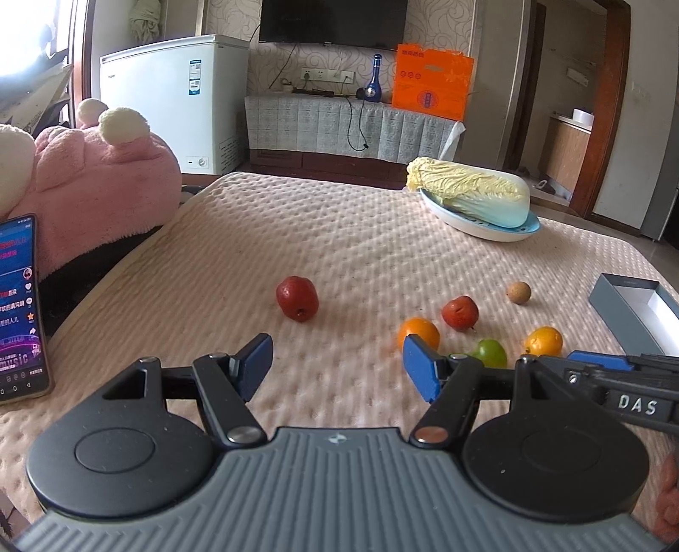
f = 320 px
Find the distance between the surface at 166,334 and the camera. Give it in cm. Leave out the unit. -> 21.8
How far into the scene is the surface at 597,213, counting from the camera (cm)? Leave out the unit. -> 206.5
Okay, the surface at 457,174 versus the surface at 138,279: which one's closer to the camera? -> surface at 138,279
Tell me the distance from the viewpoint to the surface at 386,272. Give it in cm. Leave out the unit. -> 32.4
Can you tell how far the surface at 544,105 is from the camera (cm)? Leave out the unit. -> 263.6
